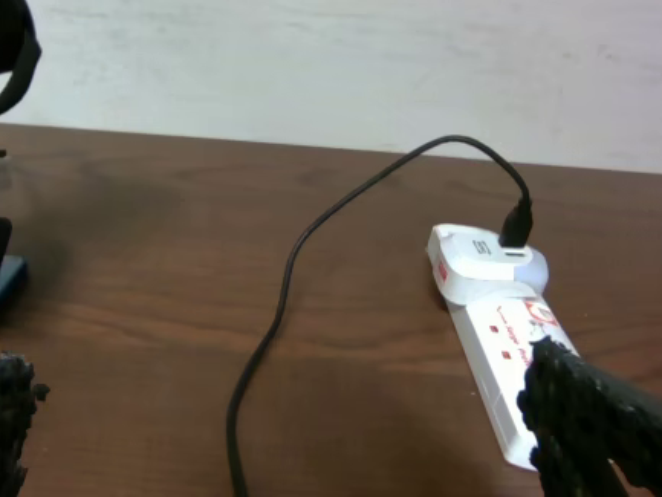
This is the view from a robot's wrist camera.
Turning the image 90 degrees counterclockwise, in which half would the power strip land, top or bottom?

top

Would the black plug have to move rightward in the picture to reach its centre?

no

